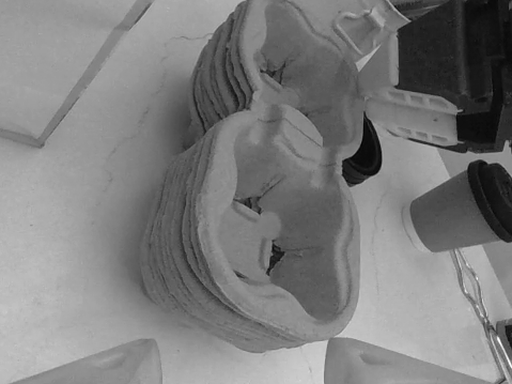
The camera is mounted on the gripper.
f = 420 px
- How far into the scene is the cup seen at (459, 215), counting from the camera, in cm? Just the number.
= 43.0
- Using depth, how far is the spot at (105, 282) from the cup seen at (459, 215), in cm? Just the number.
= 35.6
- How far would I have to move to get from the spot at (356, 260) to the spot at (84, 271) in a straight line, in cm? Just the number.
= 14.6
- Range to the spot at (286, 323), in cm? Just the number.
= 17.7
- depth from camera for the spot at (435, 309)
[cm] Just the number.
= 45.0
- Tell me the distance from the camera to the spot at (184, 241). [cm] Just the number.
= 17.6
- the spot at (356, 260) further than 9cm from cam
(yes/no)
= yes
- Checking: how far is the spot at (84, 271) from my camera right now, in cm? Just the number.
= 21.4
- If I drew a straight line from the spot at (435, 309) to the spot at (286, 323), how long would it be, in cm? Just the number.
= 33.3
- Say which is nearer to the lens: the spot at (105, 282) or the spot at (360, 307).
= spot at (105, 282)
